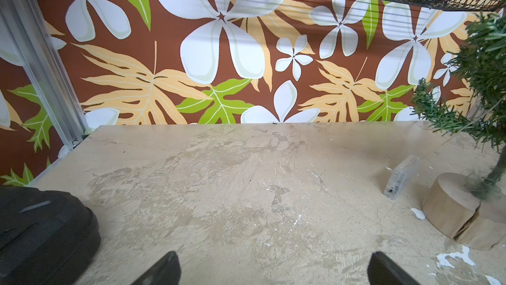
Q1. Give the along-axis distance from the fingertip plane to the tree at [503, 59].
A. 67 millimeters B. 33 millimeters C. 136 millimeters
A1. C

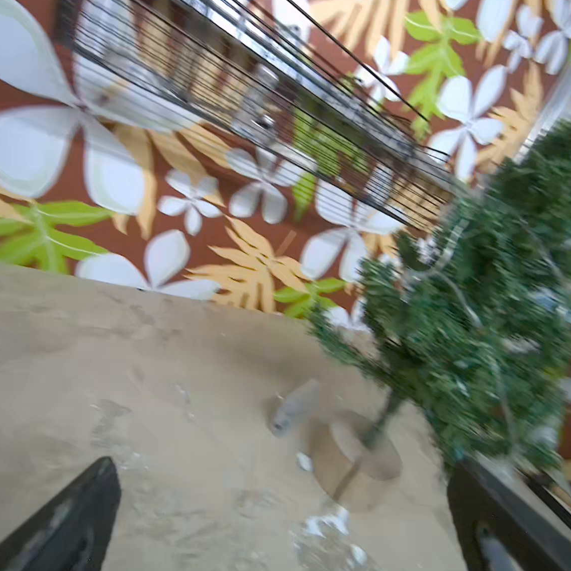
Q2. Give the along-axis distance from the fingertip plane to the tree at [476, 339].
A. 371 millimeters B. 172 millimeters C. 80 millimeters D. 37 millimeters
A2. B

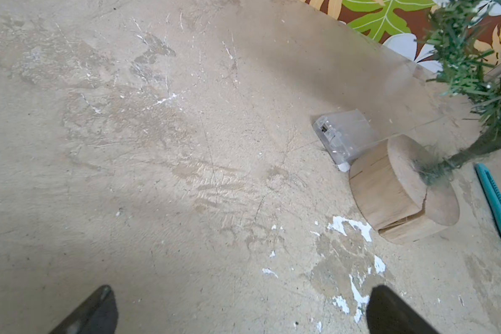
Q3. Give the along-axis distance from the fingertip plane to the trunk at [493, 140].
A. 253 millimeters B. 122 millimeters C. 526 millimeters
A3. B

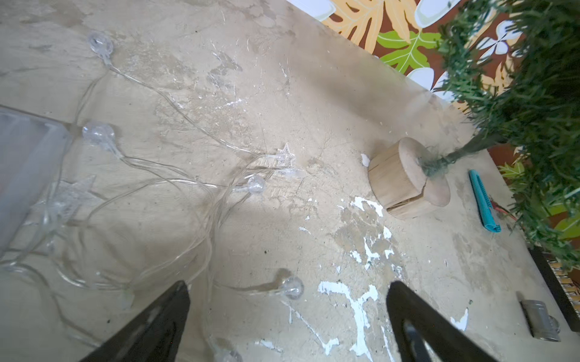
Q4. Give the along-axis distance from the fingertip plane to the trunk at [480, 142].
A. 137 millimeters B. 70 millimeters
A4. A

